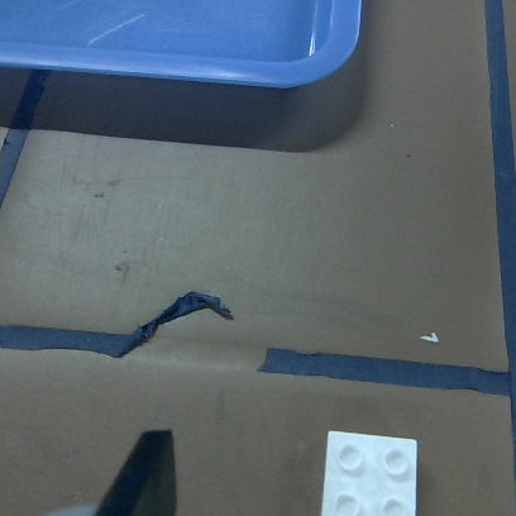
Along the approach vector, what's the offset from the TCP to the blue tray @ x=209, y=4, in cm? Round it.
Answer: ~18cm
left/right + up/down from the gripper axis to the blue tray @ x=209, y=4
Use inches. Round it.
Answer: Left 3in and up 7in
